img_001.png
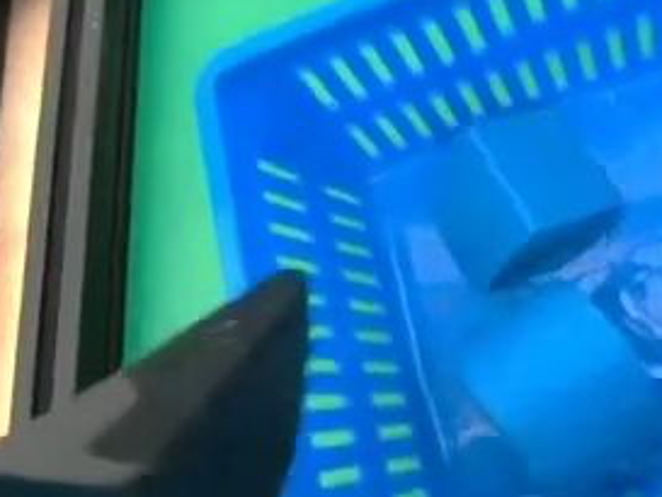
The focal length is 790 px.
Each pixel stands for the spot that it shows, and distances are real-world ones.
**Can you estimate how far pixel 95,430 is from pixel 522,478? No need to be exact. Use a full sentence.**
Pixel 522,478 and pixel 95,430 are 13 centimetres apart.

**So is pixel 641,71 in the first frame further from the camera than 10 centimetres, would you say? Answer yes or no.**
Yes

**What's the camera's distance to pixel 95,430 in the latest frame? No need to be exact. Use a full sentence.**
From the lens, pixel 95,430 in the latest frame is about 7 centimetres away.

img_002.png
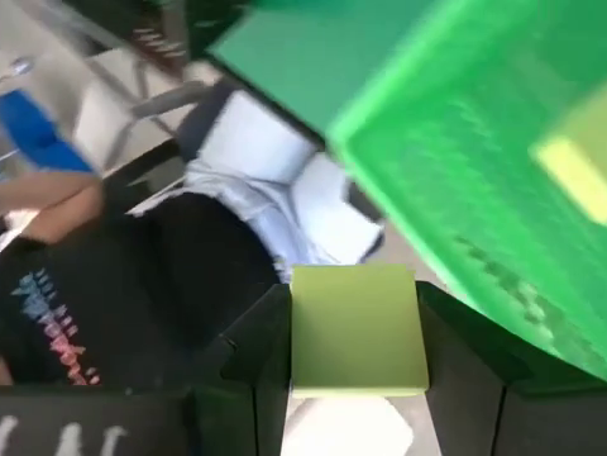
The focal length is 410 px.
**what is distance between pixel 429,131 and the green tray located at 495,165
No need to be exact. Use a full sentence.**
Pixel 429,131 and the green tray located at 495,165 are 3 centimetres apart.

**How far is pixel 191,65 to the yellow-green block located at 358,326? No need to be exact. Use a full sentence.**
In the real scene, pixel 191,65 and the yellow-green block located at 358,326 are separated by 14 centimetres, point to point.

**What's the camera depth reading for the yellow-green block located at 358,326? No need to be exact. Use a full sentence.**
The range from the camera to the yellow-green block located at 358,326 is 9 centimetres.

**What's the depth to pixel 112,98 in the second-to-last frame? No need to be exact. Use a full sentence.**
The camera is separated from pixel 112,98 in the second-to-last frame by 26 centimetres.

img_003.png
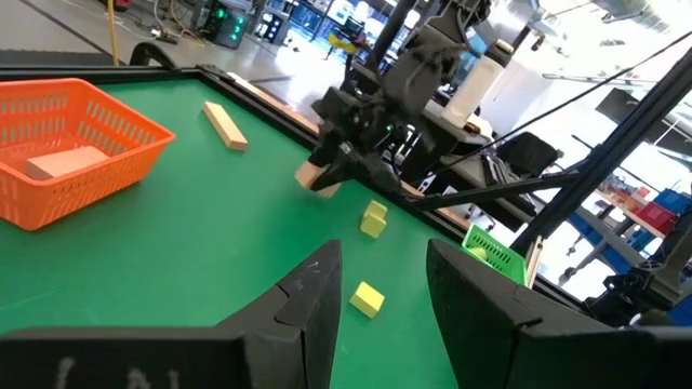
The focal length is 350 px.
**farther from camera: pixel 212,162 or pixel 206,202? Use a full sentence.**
From the camera's viewpoint, the farther of pixel 212,162 and pixel 206,202 is pixel 212,162.

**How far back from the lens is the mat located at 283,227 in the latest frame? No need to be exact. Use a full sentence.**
The distance between the camera and the mat located at 283,227 in the latest frame comes out to 43 centimetres.

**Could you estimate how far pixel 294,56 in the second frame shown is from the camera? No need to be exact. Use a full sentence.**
Pixel 294,56 in the second frame shown appears at a camera distance of 21 centimetres.

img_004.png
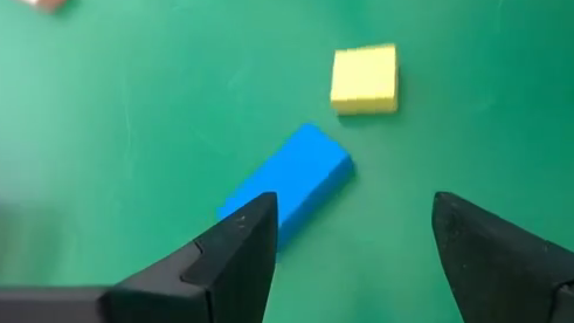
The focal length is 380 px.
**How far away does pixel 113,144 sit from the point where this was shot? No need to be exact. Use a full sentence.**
Along the camera's viewing axis, pixel 113,144 is 24 centimetres out.

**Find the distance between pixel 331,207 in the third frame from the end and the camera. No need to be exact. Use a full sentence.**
From where the picture was taken, pixel 331,207 in the third frame from the end is about 64 centimetres away.

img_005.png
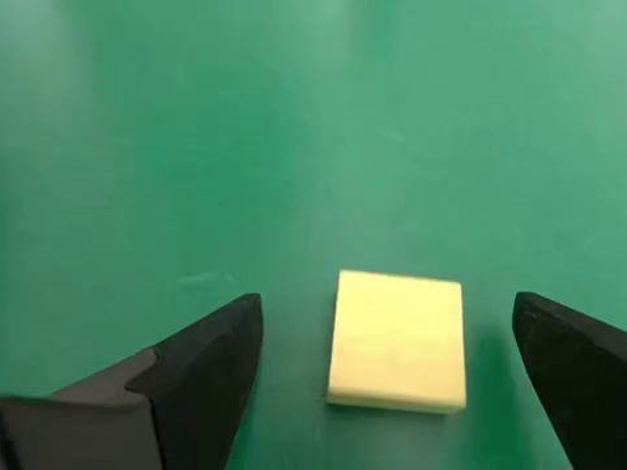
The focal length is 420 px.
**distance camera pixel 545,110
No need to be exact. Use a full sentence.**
The range from the camera to pixel 545,110 is 15 centimetres.

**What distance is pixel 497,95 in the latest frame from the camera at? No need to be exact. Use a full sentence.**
In camera coordinates, pixel 497,95 in the latest frame has a depth of 15 centimetres.

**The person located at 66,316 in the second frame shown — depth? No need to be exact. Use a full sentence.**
Looking through the camera, the person located at 66,316 in the second frame shown is about 51 centimetres away.

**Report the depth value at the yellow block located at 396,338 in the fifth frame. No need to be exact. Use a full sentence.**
The distance between the camera and the yellow block located at 396,338 in the fifth frame comes out to 9 centimetres.

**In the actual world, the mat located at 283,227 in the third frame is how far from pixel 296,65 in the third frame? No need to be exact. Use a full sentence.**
The Euclidean distance from the mat located at 283,227 in the third frame to pixel 296,65 in the third frame measures 528 centimetres.

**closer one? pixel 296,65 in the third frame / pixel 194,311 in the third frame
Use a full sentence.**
The nearer to the camera, of pixel 296,65 in the third frame and pixel 194,311 in the third frame, is pixel 194,311 in the third frame.

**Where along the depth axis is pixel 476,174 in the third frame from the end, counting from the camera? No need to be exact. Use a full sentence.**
The distance from the camera to pixel 476,174 in the third frame from the end is 105 centimetres.

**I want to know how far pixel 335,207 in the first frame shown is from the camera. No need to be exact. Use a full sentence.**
Measured from the camera, pixel 335,207 in the first frame shown is 19 centimetres away.

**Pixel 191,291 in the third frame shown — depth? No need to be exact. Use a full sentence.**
From the lens, pixel 191,291 in the third frame shown is about 29 centimetres away.

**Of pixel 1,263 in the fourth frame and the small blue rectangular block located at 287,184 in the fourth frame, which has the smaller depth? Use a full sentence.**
When pixel 1,263 in the fourth frame and the small blue rectangular block located at 287,184 in the fourth frame are compared by distance to the camera, the closer is the small blue rectangular block located at 287,184 in the fourth frame.

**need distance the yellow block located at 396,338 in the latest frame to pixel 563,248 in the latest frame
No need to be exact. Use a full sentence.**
Between the yellow block located at 396,338 in the latest frame and pixel 563,248 in the latest frame, the distance is 7 centimetres.

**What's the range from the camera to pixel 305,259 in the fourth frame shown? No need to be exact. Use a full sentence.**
In camera coordinates, pixel 305,259 in the fourth frame shown has a depth of 17 centimetres.

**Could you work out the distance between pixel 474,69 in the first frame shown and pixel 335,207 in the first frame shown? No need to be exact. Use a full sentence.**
distance from pixel 474,69 in the first frame shown to pixel 335,207 in the first frame shown is roughly 5 centimetres

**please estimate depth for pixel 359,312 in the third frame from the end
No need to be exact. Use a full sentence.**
From the lens, pixel 359,312 in the third frame from the end is about 38 centimetres away.

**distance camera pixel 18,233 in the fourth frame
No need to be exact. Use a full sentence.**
From where the picture was taken, pixel 18,233 in the fourth frame is about 24 centimetres away.

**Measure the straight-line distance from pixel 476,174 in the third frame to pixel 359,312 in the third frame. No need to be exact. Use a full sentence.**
A straight line from pixel 476,174 in the third frame to pixel 359,312 in the third frame would be 79 centimetres long.

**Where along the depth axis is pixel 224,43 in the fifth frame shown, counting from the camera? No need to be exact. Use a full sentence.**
The camera sees pixel 224,43 in the fifth frame shown at a depth of 16 centimetres.

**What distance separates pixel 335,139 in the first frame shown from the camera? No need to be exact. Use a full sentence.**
Seen from the camera, pixel 335,139 in the first frame shown lies at a depth of 20 centimetres.

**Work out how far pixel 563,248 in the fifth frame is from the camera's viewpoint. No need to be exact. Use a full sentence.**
From where the picture was taken, pixel 563,248 in the fifth frame is about 12 centimetres away.

